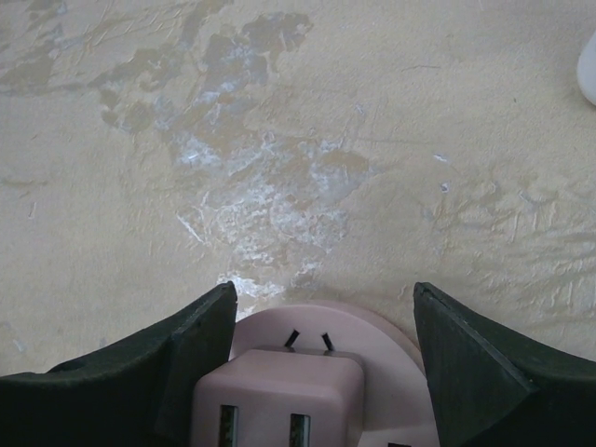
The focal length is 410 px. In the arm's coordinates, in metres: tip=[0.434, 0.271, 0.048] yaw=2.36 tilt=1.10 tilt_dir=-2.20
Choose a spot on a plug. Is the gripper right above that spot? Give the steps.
Plug: pixel (280, 398)
Where the gripper would land: (325, 300)
Gap right in the image ~ 0.002 m
Gap up in the image ~ -0.028 m
Image right, in the arm's axes = (cos(yaw), sin(yaw)) = (cos(2.36), sin(2.36)) = (-0.710, 0.704)
Image up, in the arm's axes = (-sin(yaw), cos(yaw)) = (-0.704, -0.710)
Move = gap right * image right + gap up * image up = 0.002 * (-0.710, 0.704) + (-0.028) * (-0.704, -0.710) = (0.018, 0.021) m
Target = tip + move = (0.434, 0.271) + (0.018, 0.021) = (0.452, 0.292) m
Distance to move = sqrt(0.018**2 + 0.021**2) = 0.028 m
Lined up (within 0.02 m)? 0.028 >= 0.02, so no
